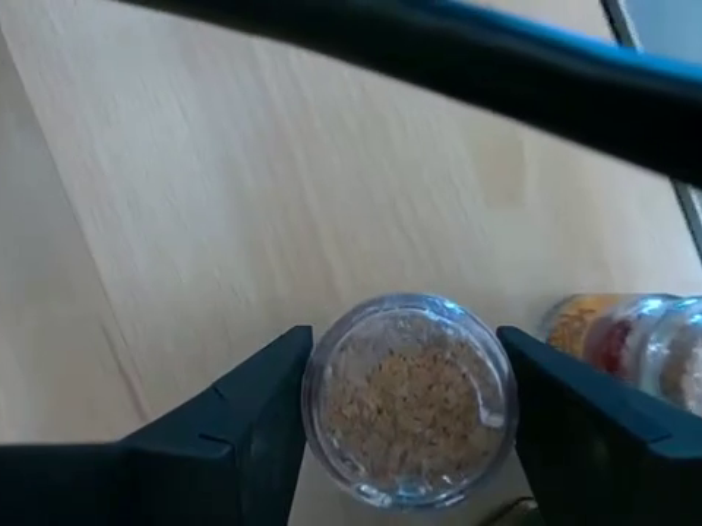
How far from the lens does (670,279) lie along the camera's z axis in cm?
15.9

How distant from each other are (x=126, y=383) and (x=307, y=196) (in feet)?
0.346

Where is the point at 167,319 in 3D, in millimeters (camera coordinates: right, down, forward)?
(-55, 17, 143)

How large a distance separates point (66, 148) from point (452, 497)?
0.465 ft

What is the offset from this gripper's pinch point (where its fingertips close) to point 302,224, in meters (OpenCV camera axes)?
(-0.028, -0.031, 0.039)

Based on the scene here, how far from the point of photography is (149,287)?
14.3cm

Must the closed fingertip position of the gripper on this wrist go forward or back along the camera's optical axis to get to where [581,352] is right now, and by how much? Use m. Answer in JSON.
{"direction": "forward", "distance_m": 0.021}

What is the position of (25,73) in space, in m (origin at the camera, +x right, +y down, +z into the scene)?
(-0.098, -0.057, 0.142)

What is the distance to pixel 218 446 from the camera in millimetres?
57

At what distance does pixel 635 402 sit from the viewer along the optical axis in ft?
0.222

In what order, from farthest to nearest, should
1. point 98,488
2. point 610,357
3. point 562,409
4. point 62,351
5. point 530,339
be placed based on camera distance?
point 62,351
point 610,357
point 530,339
point 562,409
point 98,488

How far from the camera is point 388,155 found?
5.99 inches

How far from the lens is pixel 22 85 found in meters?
0.143

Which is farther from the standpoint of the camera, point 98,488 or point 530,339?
point 530,339

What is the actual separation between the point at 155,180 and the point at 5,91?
9.5 cm

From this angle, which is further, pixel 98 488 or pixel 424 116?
pixel 424 116

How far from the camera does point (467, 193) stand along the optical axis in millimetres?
154

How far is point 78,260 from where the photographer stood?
0.184 meters

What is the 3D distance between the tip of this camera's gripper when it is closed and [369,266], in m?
0.044

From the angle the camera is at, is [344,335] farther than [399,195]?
No

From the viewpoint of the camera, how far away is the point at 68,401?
7.08 inches

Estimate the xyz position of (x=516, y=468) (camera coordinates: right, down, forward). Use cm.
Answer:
(5.2, 6.4, 14.6)

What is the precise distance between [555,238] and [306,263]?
8.3 centimetres

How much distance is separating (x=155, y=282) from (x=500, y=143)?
0.388ft

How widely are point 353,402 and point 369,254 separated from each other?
0.230 feet

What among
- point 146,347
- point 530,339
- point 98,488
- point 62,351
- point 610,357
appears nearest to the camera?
point 98,488

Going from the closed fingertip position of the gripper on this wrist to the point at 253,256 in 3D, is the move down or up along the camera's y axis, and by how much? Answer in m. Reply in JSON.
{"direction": "up", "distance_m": 0.021}
